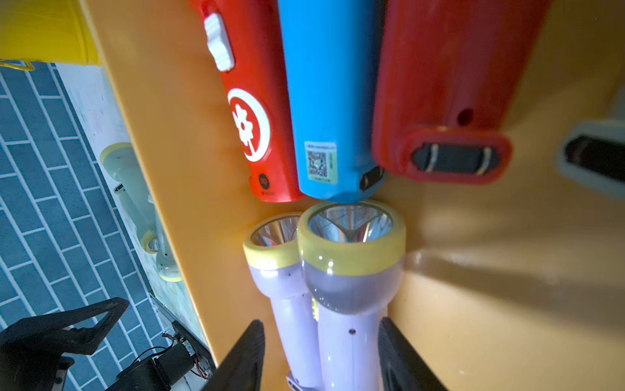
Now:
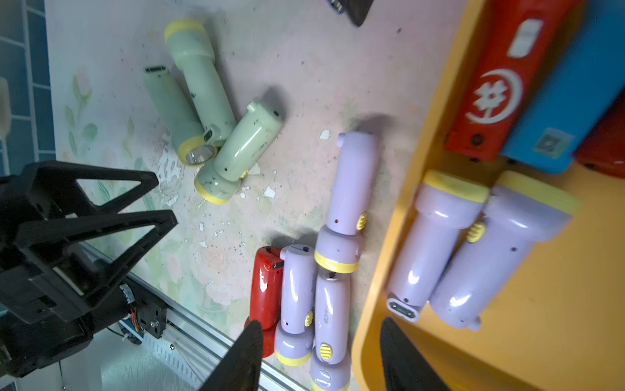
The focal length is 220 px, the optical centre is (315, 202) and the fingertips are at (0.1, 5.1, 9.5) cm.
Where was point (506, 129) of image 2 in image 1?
[290, 155]
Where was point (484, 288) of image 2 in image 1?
[348, 381]
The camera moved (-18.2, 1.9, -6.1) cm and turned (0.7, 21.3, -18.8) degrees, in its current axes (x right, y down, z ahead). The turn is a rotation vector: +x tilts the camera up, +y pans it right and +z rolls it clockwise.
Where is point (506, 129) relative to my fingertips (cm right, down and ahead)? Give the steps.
In image 1: (290, 155)
Lens distortion: small
With the camera's turn undone = (290, 155) rotated by (-0.7, -21.3, 18.8) degrees = (220, 133)
Parallax in x = 220 - 506 = -286 px
Pixels from centre = 220 - 315 = -95 px
Depth = (focal length · move right - pixels from centre · move ahead) / parallax = (220 · (-18.2) - (-95) · (-6.1)) / (-286) = (-4004 - 579.5) / (-286) = -4583.5 / (-286) = 16.0 cm
Right of the camera ≈ 14.0 cm
Down from the camera ≈ -5.0 cm
From the fingertips = (right, down, depth) - fingertips = (14.0, -5.0, 16.0) - (0.1, 5.1, 9.5) = (13.9, -10.1, 6.5) cm
Between the fingers? no
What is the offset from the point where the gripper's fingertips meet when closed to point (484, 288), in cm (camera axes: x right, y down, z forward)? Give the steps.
In image 1: (348, 381)
Lens distortion: small
With the camera's turn undone = (348, 381) rotated by (-0.7, -21.3, 18.8) degrees = (201, 385)
Parallax in x = 201 - 484 = -283 px
Pixels from centre = 201 - 315 = -114 px
Depth = (focal length · move right - pixels from centre · move ahead) / parallax = (220 · (-18.2) - (-114) · (-6.1)) / (-283) = (-4004 - 695.4) / (-283) = -4699.4 / (-283) = 16.6 cm
Right of the camera ≈ 12.8 cm
Down from the camera ≈ 6.1 cm
From the fingertips = (right, down, depth) - fingertips = (12.8, 6.1, 16.6) - (0.1, 5.1, 9.5) = (12.7, 1.0, 7.1) cm
Between the fingers? no
